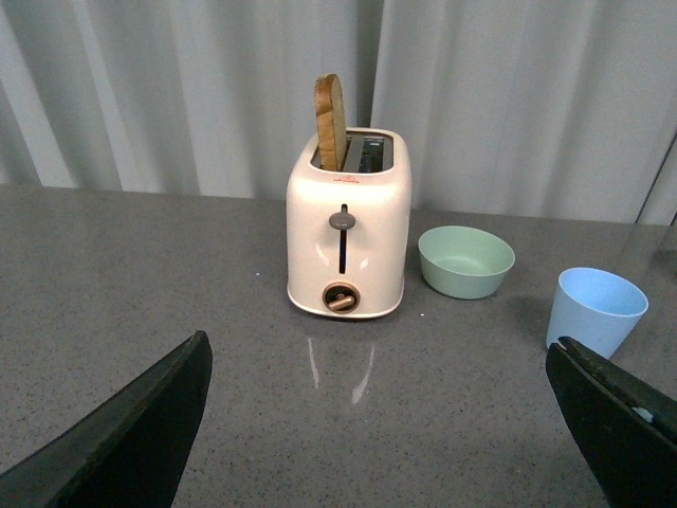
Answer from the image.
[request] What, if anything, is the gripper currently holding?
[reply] The gripper is not holding anything.
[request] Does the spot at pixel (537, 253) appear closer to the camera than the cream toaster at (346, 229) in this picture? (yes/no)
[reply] No.
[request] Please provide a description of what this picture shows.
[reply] A cream toaster with a slice of bread in it, a pale green bowl and a light blue cup stand on a dark grey speckled surface in front of a pale curtain-like backdrop, with two dark gripper fingers in the foreground.
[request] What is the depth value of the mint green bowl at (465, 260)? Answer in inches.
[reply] 23.1
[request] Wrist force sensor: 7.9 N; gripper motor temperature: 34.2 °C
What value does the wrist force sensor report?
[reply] 7.9 N
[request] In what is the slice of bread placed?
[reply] In the toaster
